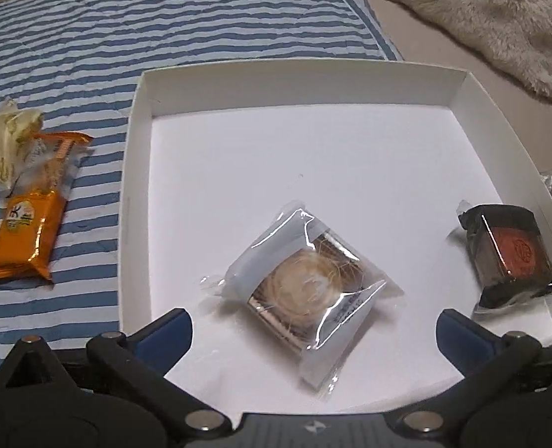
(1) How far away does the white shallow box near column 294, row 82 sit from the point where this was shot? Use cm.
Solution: 31.8 cm
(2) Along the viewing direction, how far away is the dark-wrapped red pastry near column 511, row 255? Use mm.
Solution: 233 mm
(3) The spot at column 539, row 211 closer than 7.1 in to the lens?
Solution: no
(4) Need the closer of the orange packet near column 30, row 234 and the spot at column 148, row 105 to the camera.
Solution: the orange packet near column 30, row 234
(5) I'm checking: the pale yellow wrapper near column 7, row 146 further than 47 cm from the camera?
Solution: no
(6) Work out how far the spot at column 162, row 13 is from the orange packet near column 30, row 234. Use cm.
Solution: 31.7 cm
